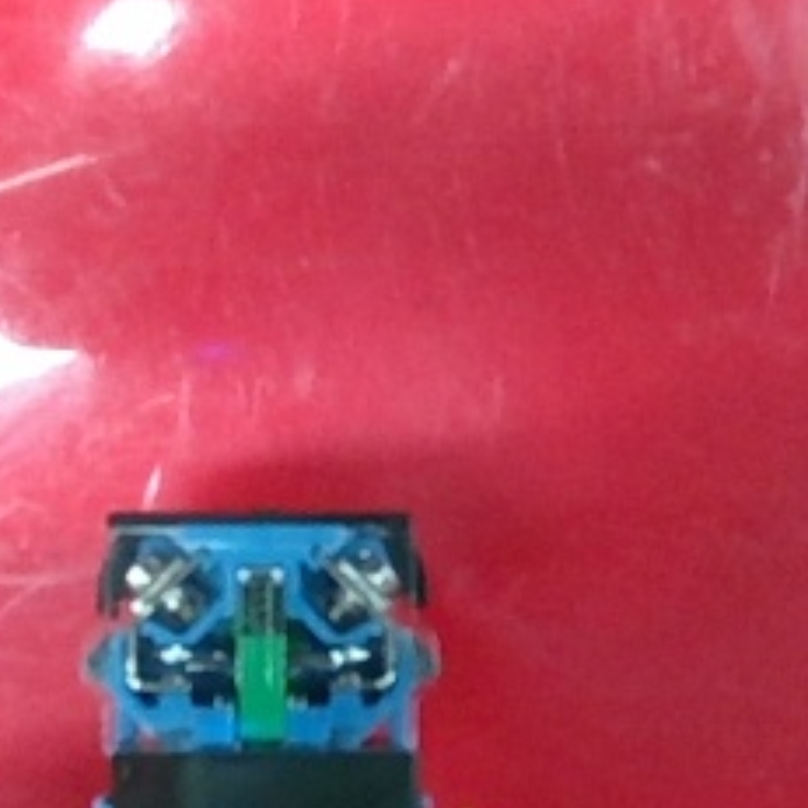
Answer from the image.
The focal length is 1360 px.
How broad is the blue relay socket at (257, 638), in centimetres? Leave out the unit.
3.1
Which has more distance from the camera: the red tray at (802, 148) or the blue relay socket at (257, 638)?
red tray
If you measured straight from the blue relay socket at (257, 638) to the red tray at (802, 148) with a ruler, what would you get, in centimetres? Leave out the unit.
10.1
